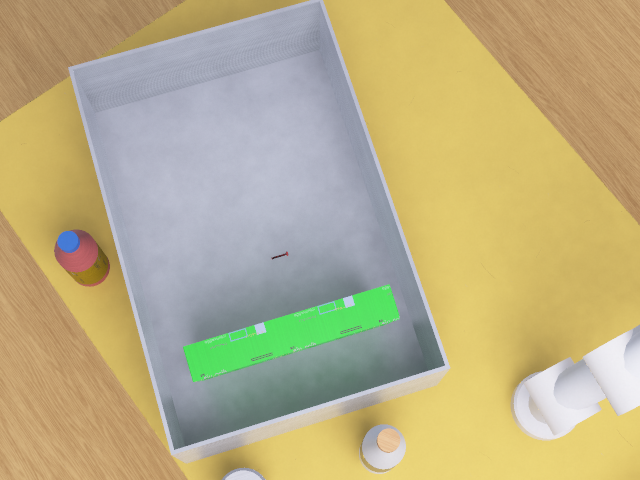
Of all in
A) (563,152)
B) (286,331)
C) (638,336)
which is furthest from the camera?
(563,152)

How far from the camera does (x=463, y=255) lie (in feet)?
5.451

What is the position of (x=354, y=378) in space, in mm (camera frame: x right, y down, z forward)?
(53, 214, 1604)

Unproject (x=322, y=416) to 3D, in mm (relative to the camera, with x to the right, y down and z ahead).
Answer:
(4, 259, 1526)

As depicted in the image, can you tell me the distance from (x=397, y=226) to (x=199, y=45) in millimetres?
427

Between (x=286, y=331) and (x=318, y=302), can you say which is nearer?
(x=286, y=331)

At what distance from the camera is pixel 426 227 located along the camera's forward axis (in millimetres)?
1674

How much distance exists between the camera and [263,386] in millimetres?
1600

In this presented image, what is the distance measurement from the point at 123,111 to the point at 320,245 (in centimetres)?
40.0

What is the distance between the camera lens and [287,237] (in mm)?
1666

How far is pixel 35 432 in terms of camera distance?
2.441 metres

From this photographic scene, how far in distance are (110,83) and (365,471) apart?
2.368 ft

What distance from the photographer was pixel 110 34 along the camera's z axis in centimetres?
272.5

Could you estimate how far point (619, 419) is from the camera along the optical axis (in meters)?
1.591

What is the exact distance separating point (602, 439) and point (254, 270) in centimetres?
59.6

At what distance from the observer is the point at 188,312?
163.1cm

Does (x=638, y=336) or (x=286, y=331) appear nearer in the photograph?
(x=638, y=336)
